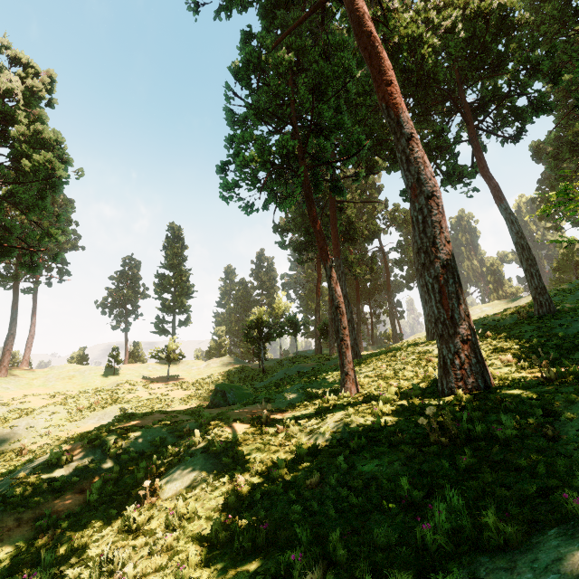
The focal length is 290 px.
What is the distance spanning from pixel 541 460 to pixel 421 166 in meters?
9.14

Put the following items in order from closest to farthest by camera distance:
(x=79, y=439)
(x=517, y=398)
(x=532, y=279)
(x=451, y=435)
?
(x=451, y=435) → (x=517, y=398) → (x=79, y=439) → (x=532, y=279)

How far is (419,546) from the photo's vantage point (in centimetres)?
361

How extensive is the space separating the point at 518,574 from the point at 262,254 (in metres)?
67.7

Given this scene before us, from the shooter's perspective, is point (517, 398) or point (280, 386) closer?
point (517, 398)

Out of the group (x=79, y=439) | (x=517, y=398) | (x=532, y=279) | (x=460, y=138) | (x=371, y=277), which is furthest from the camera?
(x=371, y=277)

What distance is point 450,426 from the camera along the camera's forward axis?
5.91 metres

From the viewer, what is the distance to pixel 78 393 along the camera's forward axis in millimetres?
29328

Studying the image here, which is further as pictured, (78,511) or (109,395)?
(109,395)

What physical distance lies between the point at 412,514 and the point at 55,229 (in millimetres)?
22652

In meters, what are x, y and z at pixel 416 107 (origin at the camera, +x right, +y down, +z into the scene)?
(9.91, -14.22, 22.58)

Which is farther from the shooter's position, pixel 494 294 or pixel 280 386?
pixel 494 294

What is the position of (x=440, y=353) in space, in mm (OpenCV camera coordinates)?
(4910, 2079, 9438)

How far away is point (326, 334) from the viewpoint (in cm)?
3691

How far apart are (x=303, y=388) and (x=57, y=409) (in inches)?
833

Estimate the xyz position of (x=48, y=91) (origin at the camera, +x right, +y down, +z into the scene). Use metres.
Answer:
(-15.63, -12.81, 18.77)

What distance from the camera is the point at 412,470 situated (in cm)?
566

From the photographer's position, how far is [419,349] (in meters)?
16.1

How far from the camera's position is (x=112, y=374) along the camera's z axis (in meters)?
36.8

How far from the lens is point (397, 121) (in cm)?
1095

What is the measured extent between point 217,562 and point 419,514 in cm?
351

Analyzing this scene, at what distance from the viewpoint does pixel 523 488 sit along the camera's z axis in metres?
4.20

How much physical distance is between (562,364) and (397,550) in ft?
30.9
